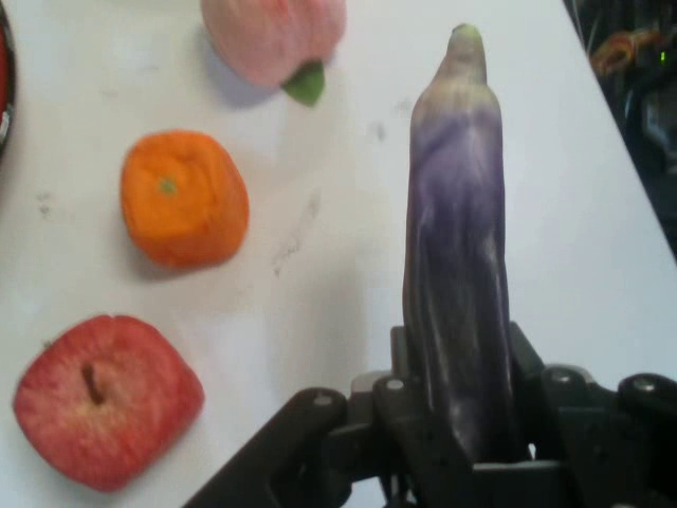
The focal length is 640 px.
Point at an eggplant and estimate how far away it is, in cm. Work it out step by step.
Location: (455, 295)
Opposite edges: (406, 248), (503, 241)
Apparent size = sqrt((503 - 406)**2 + (248 - 241)**2) = 97 px
Physical size ~ 2.6 cm
Depth = focal length * physical size / apparent size = 640 * 2.6 / 97 = 17.2 cm
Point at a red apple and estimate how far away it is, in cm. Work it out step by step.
Location: (109, 396)
Opposite edges: (52, 343), (158, 455)
Apparent size = sqrt((158 - 52)**2 + (455 - 343)**2) = 154 px
Physical size ~ 6.2 cm
Depth = focal length * physical size / apparent size = 640 * 6.2 / 154 = 25.8 cm
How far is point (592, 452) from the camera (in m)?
0.105
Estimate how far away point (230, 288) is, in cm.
32.6
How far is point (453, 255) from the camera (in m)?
0.165
